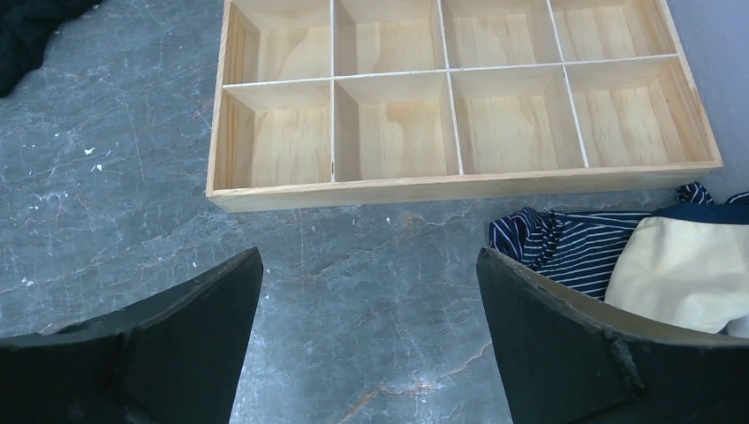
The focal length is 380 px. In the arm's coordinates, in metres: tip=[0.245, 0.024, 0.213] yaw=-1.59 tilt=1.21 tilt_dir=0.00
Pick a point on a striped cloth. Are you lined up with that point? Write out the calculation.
Striped cloth: pixel (568, 245)
Spot straight below the gripper: (383, 304)
Gap right in the image ≈ 0.158 m
Gap up in the image ≈ 0.044 m
Image right, in the arm's axes = (cos(yaw), sin(yaw)) = (cos(-1.59), sin(-1.59)) = (-0.019, -1.000)
Image up, in the arm's axes = (-sin(yaw), cos(yaw)) = (1.000, -0.019)
Move = gap right × image right + gap up × image up = 0.158 × (-0.019, -1.000) + 0.044 × (1.000, -0.019) = (0.041, -0.159) m
Target = tip + move = (0.245, 0.024) + (0.041, -0.159) = (0.286, -0.135) m
Length of the move = √(0.041² + (-0.159)²) = 0.164 m
Lined up (within 0.02 m)? 0.164 ≥ 0.02, so no
